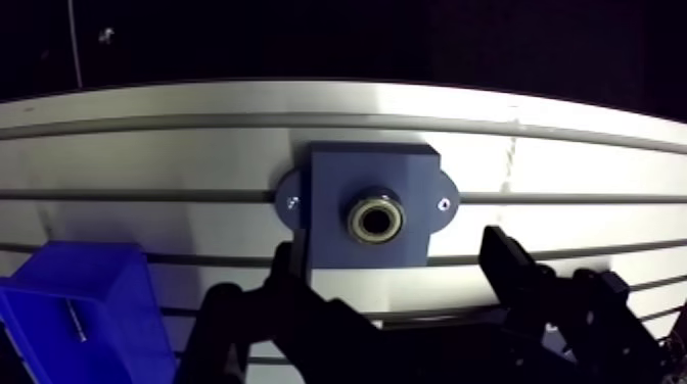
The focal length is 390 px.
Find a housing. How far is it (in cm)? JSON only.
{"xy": [332, 174], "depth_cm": 22.2}
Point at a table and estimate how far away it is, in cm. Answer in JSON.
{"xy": [153, 153], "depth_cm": 23.6}
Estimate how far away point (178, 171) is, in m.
0.24
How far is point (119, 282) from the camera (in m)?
0.22
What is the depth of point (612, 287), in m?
0.27
